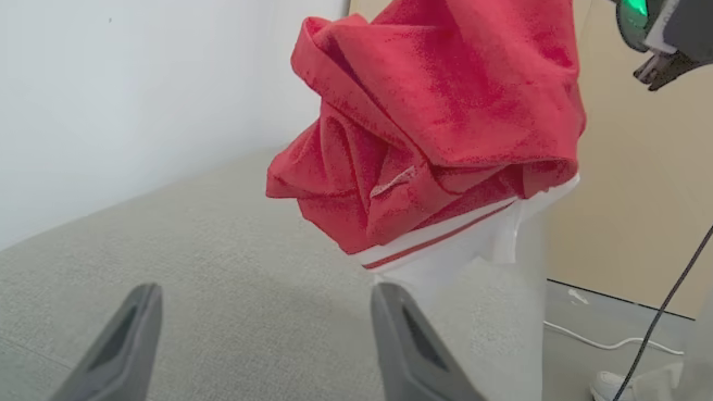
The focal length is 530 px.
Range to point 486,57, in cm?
Around 24.1 centimeters.
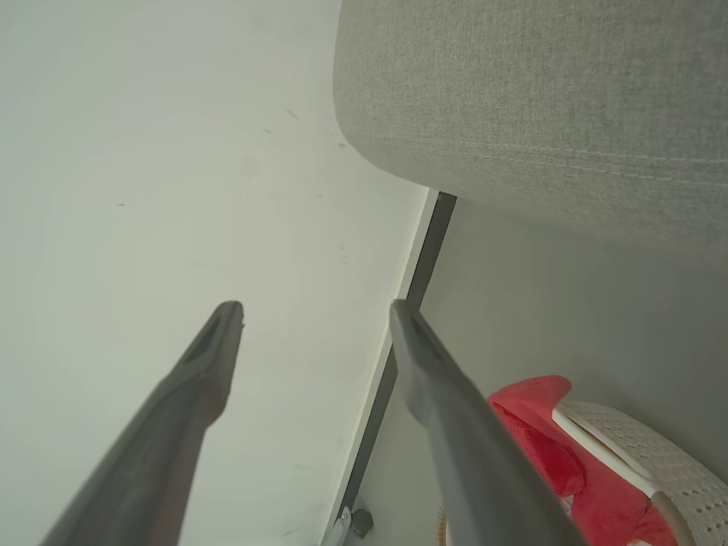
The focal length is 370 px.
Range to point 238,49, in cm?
Around 52.6 centimeters.
